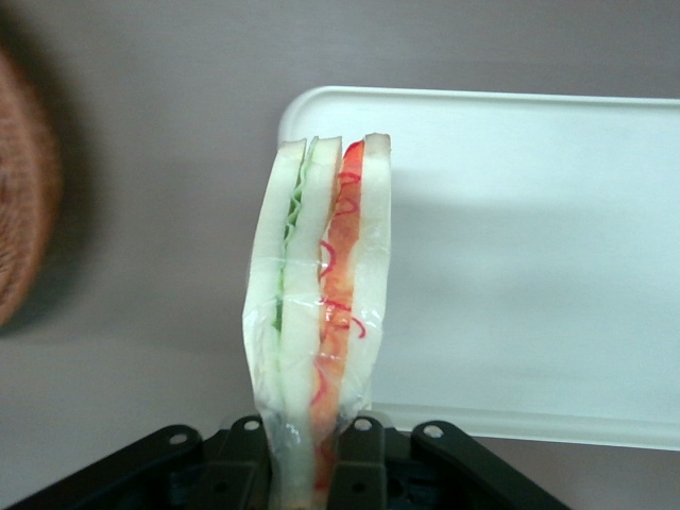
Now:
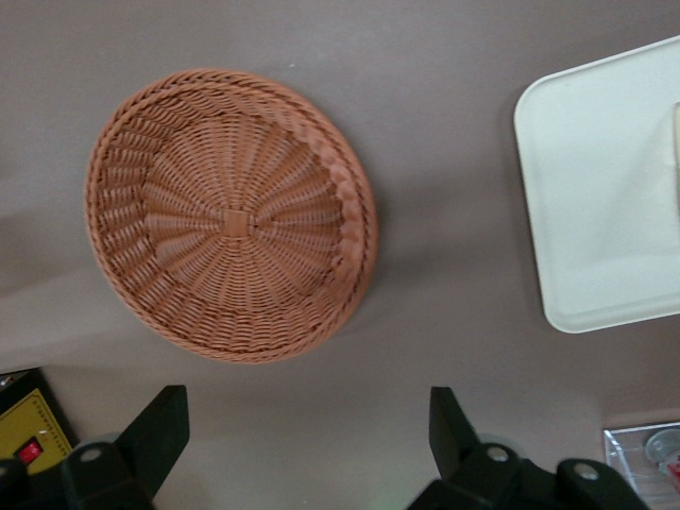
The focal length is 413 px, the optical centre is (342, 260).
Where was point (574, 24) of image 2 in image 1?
[382, 35]
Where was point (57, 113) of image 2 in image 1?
out of view
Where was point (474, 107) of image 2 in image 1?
[240, 101]
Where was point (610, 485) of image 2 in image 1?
on the gripper
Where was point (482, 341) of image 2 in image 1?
[210, 403]
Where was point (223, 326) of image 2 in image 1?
out of view
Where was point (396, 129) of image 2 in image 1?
[134, 95]
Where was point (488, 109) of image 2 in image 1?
[257, 110]
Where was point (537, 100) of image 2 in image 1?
[319, 118]
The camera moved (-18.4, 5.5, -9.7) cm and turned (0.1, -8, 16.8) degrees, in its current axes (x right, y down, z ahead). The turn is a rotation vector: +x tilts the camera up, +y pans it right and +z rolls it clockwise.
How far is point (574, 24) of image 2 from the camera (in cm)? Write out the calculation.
In image 1: (382, 35)
Lens distortion: small
Without the rotation = (382, 35) rotated by (-0.1, 8, -16.8) degrees = (372, 23)
Parallax in x = 372 - 574 = -202 px
Pixels from centre = 372 - 342 = 30 px
Depth = (focal length * move right - pixels from centre * move ahead) / parallax = (413 * (-18.4) - 30 * (-9.7)) / (-202) = (-7599.2 - (-291)) / (-202) = -7308.2 / (-202) = 36.2 cm
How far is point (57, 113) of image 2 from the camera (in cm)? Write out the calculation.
In image 1: out of view, so can't triangulate
Depth by eye ≈ 43.3 cm
